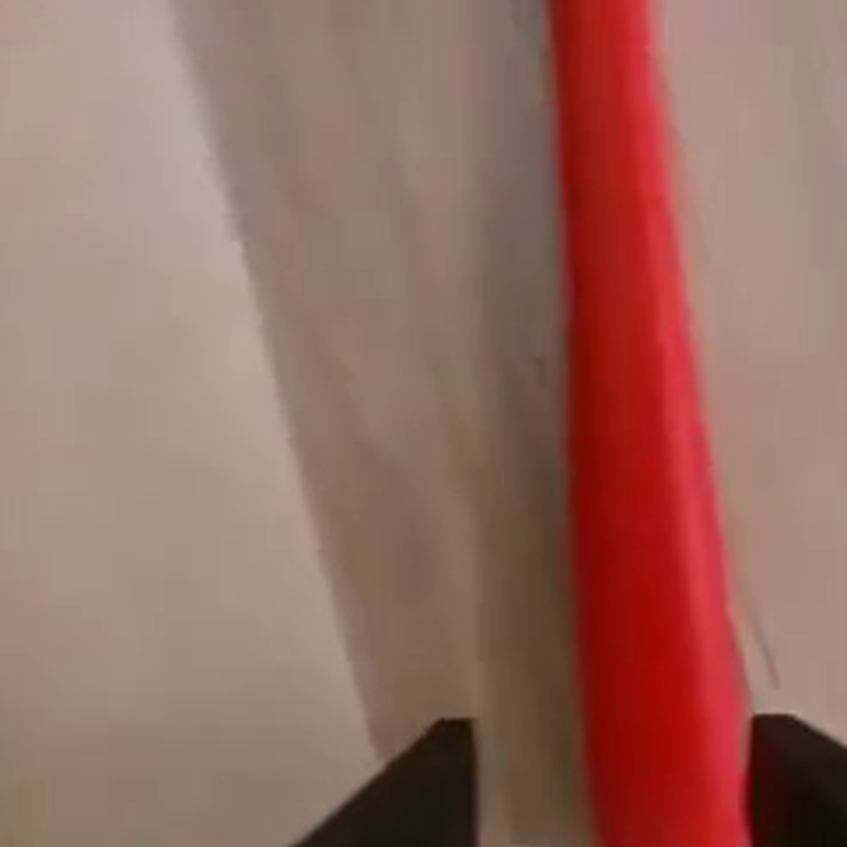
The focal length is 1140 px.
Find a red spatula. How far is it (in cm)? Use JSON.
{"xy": [631, 460], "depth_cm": 12.5}
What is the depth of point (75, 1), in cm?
13.4
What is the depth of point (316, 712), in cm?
14.0
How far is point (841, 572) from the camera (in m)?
0.134
